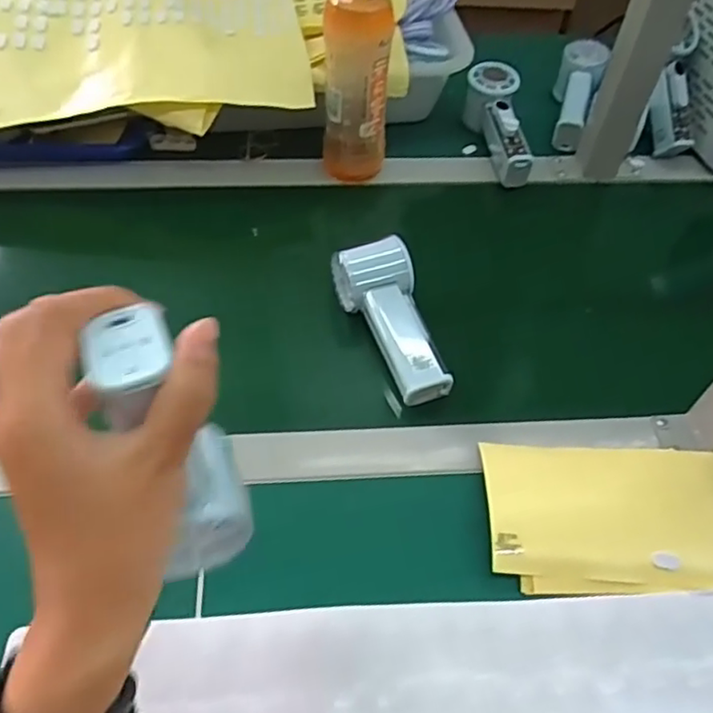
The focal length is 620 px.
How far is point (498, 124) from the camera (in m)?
0.664
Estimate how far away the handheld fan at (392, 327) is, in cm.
52.1
